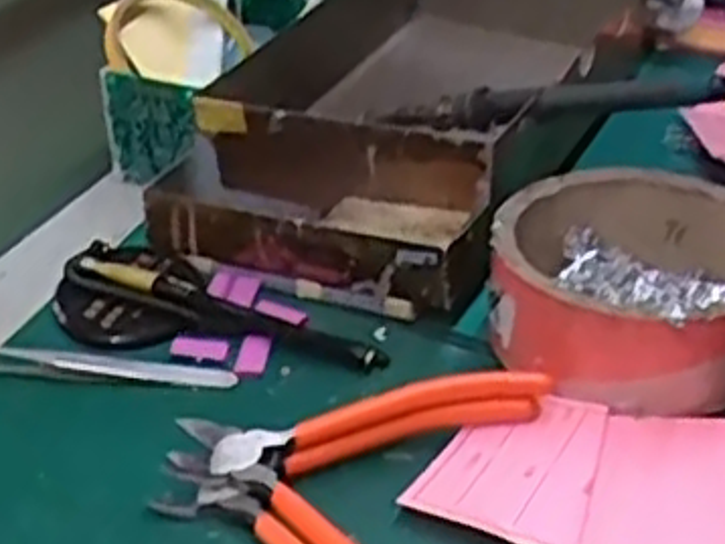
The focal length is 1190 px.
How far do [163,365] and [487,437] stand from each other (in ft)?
0.48

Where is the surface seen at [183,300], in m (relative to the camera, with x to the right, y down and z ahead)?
(-0.080, 0.013, 0.535)

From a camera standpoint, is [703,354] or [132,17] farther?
[132,17]

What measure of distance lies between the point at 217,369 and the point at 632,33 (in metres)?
0.38

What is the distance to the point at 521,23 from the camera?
0.76m

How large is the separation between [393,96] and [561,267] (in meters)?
0.20

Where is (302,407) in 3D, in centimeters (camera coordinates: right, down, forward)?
(-2.5, 5.7, 49.9)

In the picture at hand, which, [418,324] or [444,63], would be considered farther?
[444,63]

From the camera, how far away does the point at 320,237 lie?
54.1 cm

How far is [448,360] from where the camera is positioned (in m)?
0.52

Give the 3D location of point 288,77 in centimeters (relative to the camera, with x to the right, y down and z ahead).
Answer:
(-4.2, -11.1, 68.5)

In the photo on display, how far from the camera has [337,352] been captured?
0.52 meters

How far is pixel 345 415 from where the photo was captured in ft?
1.50

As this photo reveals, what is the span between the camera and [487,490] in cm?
43.7

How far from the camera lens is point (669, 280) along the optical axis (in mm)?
555

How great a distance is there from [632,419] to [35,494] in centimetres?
23.3

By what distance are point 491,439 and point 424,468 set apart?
0.03 m

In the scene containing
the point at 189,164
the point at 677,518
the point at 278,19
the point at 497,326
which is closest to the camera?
the point at 677,518

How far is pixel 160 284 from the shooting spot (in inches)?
21.28

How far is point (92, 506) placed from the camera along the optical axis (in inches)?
17.61

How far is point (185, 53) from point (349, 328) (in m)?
0.21

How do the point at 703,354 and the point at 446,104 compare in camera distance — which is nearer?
the point at 703,354

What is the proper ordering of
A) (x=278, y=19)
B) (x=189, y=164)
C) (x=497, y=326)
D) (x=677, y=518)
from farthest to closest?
1. (x=278, y=19)
2. (x=189, y=164)
3. (x=497, y=326)
4. (x=677, y=518)
